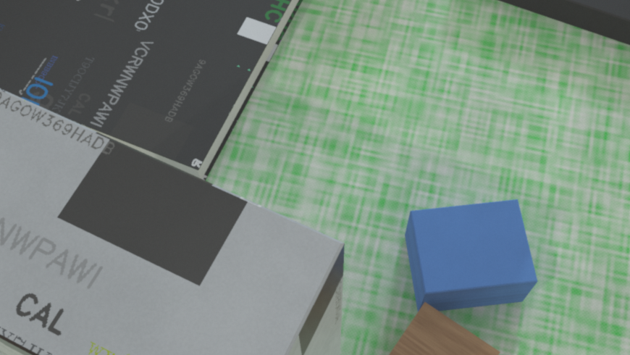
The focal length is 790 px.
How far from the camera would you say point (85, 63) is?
45.2 cm

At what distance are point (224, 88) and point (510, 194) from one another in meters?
0.169

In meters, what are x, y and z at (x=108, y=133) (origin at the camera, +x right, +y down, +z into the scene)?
(-0.113, -0.024, 0.432)

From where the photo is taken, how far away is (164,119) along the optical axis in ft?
1.427

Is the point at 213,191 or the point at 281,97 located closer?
the point at 213,191

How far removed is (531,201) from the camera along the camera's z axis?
0.430m

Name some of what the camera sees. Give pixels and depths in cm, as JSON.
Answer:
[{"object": "block", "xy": [469, 256], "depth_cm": 38.1}]

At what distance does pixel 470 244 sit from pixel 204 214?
19.8 centimetres

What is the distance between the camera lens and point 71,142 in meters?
0.228

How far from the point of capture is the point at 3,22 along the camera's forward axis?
18.34 inches

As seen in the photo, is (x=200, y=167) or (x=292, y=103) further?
(x=292, y=103)

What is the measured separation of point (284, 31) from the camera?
48.0 cm

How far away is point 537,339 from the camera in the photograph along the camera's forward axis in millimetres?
397

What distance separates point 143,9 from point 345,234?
0.182 meters

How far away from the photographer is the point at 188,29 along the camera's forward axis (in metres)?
0.461

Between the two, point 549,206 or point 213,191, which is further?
point 549,206

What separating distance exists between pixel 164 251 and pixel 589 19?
0.345 meters

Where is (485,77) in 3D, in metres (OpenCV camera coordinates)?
(0.101, -0.059, 0.465)
